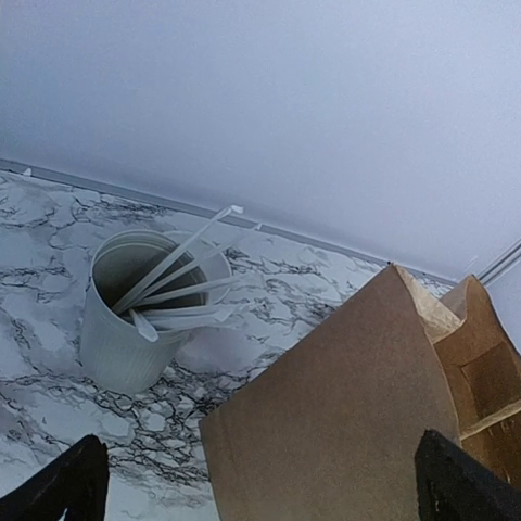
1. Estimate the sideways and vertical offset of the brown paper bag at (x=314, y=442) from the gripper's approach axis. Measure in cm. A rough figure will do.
right 3; down 10
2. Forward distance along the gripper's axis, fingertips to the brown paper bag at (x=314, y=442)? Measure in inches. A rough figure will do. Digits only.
3
